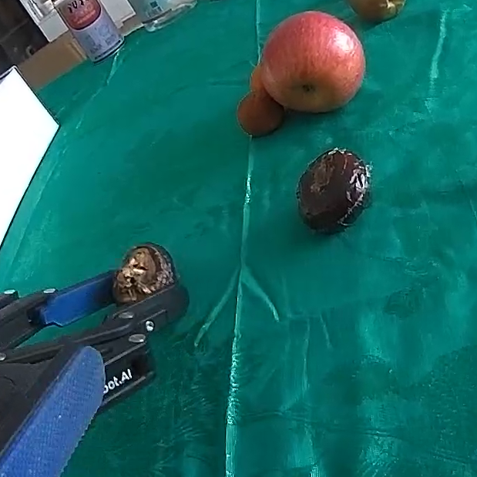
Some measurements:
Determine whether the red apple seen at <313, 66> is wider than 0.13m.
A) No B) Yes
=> A)
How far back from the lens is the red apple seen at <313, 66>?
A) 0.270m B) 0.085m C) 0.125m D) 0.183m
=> A)
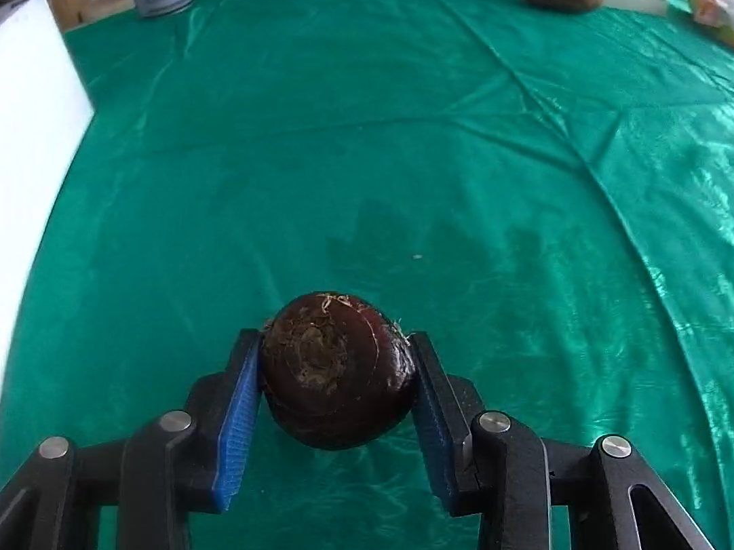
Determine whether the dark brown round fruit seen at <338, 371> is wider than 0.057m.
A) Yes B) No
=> B)
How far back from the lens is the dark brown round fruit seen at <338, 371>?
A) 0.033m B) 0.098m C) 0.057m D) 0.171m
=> B)
